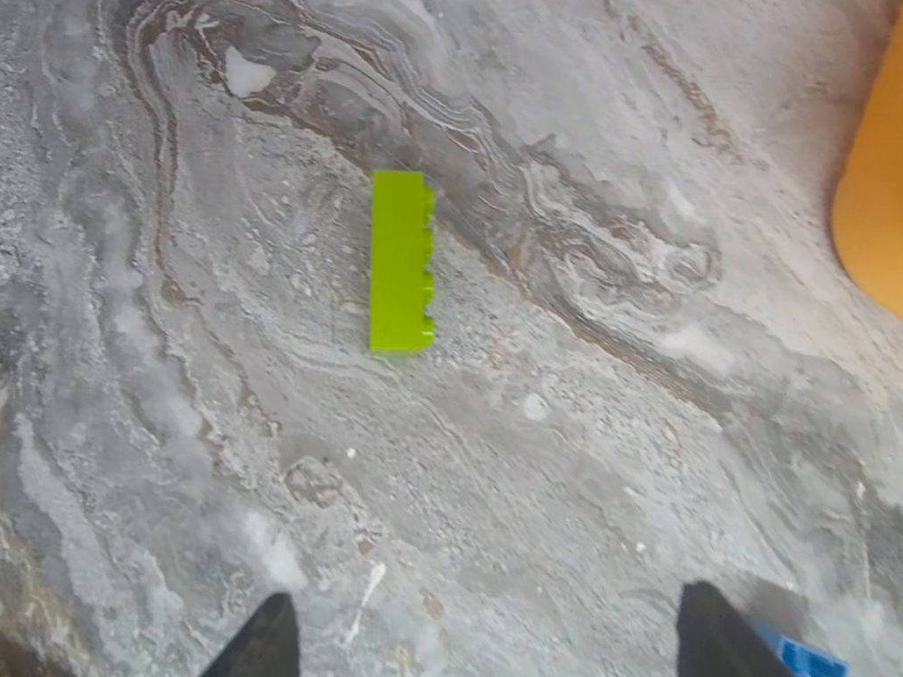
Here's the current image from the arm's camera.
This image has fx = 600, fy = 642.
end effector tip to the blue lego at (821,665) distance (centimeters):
21.2
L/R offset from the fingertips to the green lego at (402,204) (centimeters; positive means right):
-3.3
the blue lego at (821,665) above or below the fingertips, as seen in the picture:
below
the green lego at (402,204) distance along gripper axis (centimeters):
14.7
